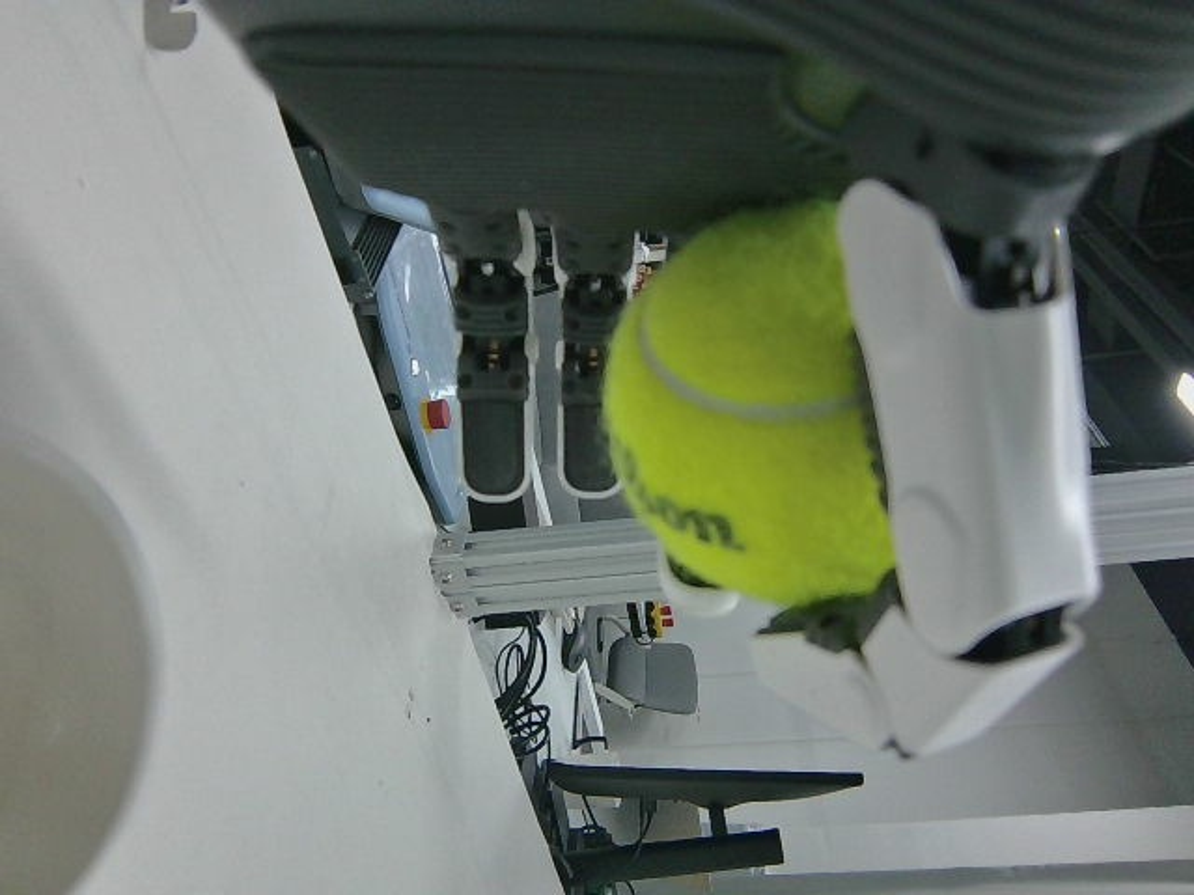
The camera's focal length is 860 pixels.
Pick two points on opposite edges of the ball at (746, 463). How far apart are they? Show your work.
Actual size ≈ 4.8 cm
Opposite edges: (705, 230), (771, 603)
Size in the image = √((771 - 705)² + (603 - 230)²) = 379 px
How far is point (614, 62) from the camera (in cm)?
7.8
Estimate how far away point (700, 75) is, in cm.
7.9
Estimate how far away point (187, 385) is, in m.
0.366
